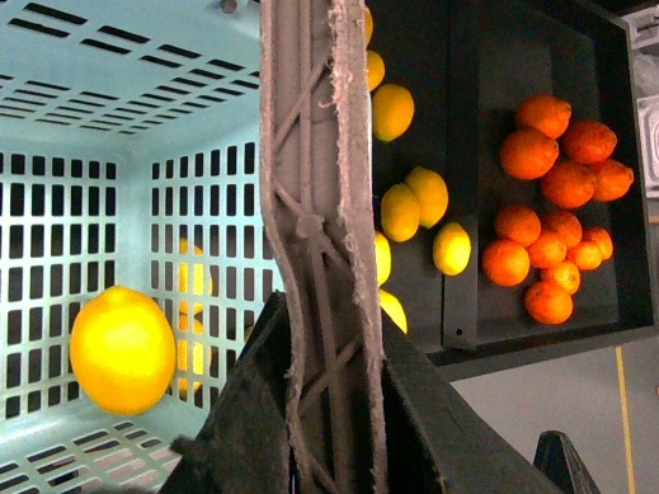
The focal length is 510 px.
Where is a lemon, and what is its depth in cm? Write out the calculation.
Pixel: (123, 348)
Endpoints: (123, 287), (123, 414)
Size in the image = 414 - 287 = 127 px
Real size ≈ 7.8 cm
Distance = focal length × real size / size in the image = 510 × 7.8 / 127 = 31.3 cm
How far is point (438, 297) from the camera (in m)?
0.761
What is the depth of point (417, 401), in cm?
6.7
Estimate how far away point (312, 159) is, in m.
0.077
